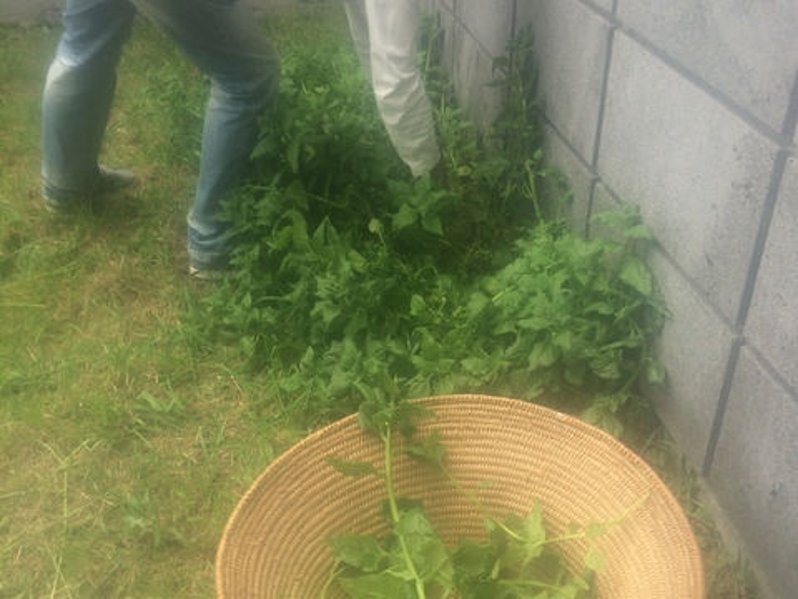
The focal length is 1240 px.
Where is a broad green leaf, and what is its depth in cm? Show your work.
Location: (358, 551)
Opposite edges: (325, 539), (383, 559)
Size in the image = √((383 - 325)² + (559 - 539)²) = 61 px
Physical size ≈ 6.5 cm
Distance from the camera = focal length · physical size / size in the image = 1240 · 6.5 / 61 = 132.1 cm
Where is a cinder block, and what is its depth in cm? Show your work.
Location: (687, 168)
Opposite edges: (617, 32), (737, 311)
Size in the image = √((737 - 617)² + (311 - 32)²) = 304 px
Physical size ≈ 32.6 cm
Distance from the camera = focal length · physical size / size in the image = 1240 · 32.6 / 304 = 133.0 cm
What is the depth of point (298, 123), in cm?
177.7
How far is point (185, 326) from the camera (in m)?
1.737
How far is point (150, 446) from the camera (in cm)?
156.7
